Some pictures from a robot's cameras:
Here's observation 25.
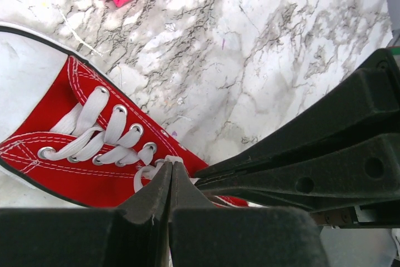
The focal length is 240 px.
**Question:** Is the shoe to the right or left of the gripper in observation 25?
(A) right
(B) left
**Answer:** B

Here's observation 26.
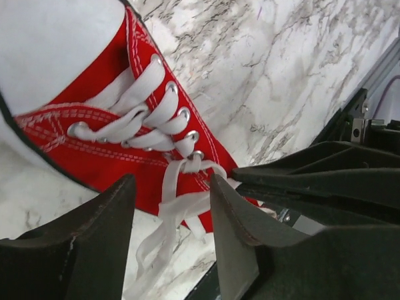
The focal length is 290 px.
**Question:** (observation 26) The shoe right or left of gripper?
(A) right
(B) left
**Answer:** B

